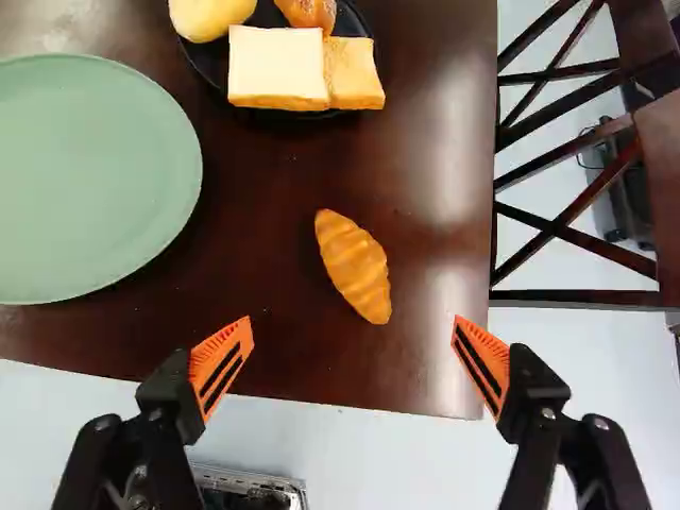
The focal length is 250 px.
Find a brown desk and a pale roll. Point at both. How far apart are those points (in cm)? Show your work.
Brown desk: at (265, 243), depth ≈ 28.3 cm
Pale roll: at (210, 15), depth ≈ 27.4 cm
Difference across the image ≈ 26.2 cm
Depth difference = 28.3 − 27.4 = 0.9 cm
Straight-line distance = √(difference across the image² + depth difference²) = √(26.2² + 0.9²) = 26.2 cm
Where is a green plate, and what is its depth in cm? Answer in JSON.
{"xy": [85, 181], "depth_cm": 23.6}
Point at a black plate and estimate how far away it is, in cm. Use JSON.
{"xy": [204, 66], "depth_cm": 29.3}
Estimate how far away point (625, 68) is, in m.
0.477
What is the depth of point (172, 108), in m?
0.264
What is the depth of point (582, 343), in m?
1.338
